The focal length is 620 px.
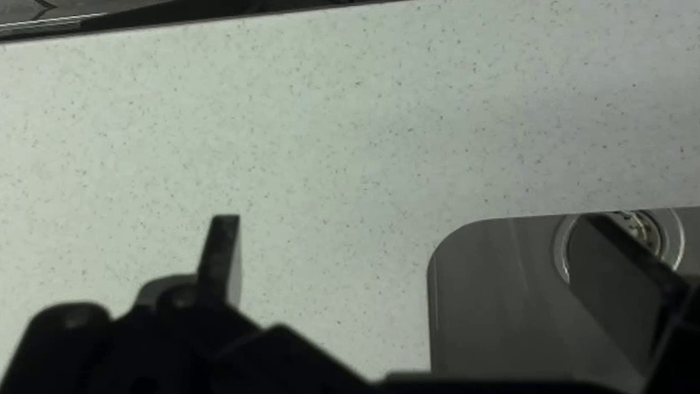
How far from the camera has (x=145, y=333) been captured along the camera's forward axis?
11.1cm

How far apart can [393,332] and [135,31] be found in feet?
0.936

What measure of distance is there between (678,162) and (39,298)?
46.8cm

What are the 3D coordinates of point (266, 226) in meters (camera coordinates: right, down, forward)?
(-0.061, 0.022, 0.444)

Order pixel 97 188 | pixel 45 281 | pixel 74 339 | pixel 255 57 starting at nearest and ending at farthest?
pixel 74 339 < pixel 255 57 < pixel 97 188 < pixel 45 281

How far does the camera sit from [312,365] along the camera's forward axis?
92mm

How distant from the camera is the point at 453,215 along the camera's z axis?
0.440 meters

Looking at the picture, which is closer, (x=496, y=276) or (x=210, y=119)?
(x=210, y=119)

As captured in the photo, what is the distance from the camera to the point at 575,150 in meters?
0.423

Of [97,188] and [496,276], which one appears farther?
[496,276]

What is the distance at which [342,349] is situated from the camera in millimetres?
479

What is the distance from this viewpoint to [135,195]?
437mm

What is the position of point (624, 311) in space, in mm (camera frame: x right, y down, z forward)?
(59, 25, 144)

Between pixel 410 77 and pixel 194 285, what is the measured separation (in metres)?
0.310

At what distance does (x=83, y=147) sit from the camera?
1.392ft

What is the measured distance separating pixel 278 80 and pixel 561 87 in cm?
18.2

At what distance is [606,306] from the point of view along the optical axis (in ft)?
0.496

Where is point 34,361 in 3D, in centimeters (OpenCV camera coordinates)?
(-5.0, 2.6, 9.5)

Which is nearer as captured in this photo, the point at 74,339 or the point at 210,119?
the point at 74,339

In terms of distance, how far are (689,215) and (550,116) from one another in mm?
275

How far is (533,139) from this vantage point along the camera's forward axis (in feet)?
1.379

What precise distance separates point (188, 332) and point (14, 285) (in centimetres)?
43.2

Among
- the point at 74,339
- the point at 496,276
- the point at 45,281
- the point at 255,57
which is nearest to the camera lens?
the point at 74,339
